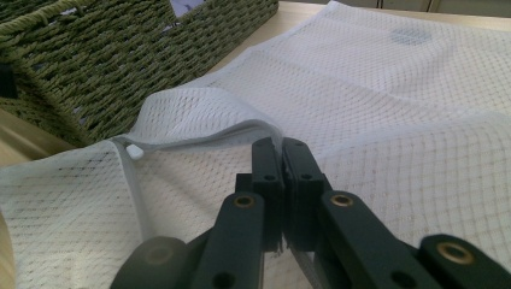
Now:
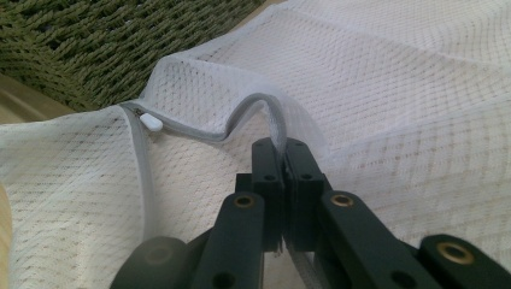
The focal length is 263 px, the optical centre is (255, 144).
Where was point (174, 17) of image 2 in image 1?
[162, 59]
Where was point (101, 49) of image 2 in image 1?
[97, 91]
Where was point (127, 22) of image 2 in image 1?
[120, 66]
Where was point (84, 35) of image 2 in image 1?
[83, 80]
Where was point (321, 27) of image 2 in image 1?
[293, 67]
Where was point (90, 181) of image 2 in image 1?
[87, 211]
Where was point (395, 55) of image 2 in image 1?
[356, 94]
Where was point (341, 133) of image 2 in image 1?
hidden
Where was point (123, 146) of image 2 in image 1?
[117, 178]
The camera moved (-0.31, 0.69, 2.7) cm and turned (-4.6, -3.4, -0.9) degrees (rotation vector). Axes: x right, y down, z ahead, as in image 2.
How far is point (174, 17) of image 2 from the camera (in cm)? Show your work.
Same point in image 1: (162, 59)
Lens distortion: small
Corrected for the turn = (162, 59) rotated by (4.6, 3.4, 0.9) degrees = (178, 36)
Shift in y = 36 − 17 = 19 px
Pixels from centre = 36 − 144 = -108 px
Depth = (focal length × move down − pixels from centre × move ahead) ÷ shift = (263 × 0.69 − (-108) × 2.7) ÷ 19 = (181.47 − (-291.6)) ÷ 19 = 473.07 ÷ 19 = 24.9 cm
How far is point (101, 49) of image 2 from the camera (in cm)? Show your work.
Same point in image 1: (97, 91)
Lens distortion: small
Corrected for the turn = (97, 91) rotated by (4.6, 3.4, 0.9) degrees = (116, 68)
Shift in y = 68 − 49 = 19 px
Pixels from centre = 68 − 144 = -76 px
Depth = (focal length × move down − pixels from centre × move ahead) ÷ shift = (263 × 0.69 − (-76) × 2.7) ÷ 19 = (181.47 − (-205.2)) ÷ 19 = 386.67 ÷ 19 = 20.4 cm
